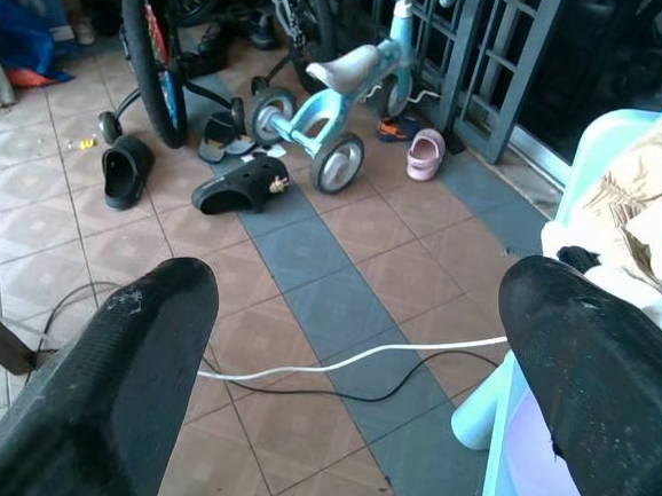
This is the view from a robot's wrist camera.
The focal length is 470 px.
closest to lens, the spot at pixel column 269, row 345 or the spot at pixel column 542, row 388 = The spot at pixel column 542, row 388
far object the spot at pixel column 520, row 292 vs the spot at pixel column 275, row 316 = The spot at pixel column 275, row 316
the spot at pixel column 228, row 229 vs the spot at pixel column 589, row 131 depth delta = 71 cm
the spot at pixel column 7, row 87 camera depth = 140 cm
the spot at pixel column 589, row 131–the spot at pixel column 7, row 87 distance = 160 cm
